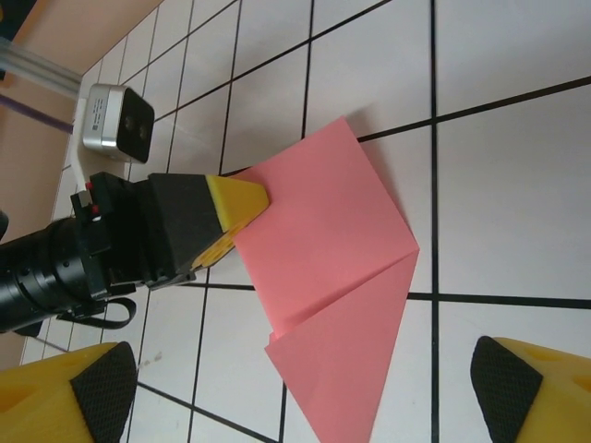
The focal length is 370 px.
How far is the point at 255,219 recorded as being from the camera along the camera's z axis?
0.770 feet

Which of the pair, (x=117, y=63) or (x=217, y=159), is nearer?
(x=217, y=159)

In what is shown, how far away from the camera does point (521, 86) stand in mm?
182

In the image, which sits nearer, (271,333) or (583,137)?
(583,137)

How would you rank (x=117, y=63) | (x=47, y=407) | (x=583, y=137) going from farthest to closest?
(x=117, y=63) > (x=583, y=137) > (x=47, y=407)

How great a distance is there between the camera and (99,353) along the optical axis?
82 mm

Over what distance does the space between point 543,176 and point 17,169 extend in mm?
829

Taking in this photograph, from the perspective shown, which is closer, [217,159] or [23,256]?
[23,256]

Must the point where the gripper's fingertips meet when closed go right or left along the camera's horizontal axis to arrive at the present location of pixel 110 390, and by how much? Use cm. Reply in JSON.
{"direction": "left", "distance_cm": 4.5}

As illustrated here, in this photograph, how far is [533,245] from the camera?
16.5 centimetres

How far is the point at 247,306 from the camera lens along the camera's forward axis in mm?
280

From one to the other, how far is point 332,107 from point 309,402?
197 millimetres

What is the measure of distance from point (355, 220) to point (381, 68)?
0.349 ft

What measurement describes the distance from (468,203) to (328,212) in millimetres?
78

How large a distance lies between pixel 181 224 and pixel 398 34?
18.5cm

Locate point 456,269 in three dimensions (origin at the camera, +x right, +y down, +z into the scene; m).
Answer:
(0.082, 0.022, 0.185)

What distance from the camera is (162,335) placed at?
1.149ft

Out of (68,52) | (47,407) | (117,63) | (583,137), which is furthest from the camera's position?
(68,52)

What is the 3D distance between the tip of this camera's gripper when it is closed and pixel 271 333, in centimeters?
15.6

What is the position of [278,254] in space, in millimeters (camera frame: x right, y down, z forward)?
(-10, 18, 228)

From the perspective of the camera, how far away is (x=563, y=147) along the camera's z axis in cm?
16.5

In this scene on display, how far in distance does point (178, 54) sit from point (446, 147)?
1.244ft

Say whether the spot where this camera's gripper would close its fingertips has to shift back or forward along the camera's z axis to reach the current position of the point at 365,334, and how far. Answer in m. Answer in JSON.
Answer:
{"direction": "forward", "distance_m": 0.112}

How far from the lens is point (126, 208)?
206 millimetres

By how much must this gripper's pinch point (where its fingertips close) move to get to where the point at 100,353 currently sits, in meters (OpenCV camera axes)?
(-0.046, -0.005, -0.011)

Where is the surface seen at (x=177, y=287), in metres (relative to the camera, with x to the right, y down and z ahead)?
(-0.112, 0.059, 0.349)

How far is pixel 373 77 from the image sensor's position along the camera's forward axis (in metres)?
0.245
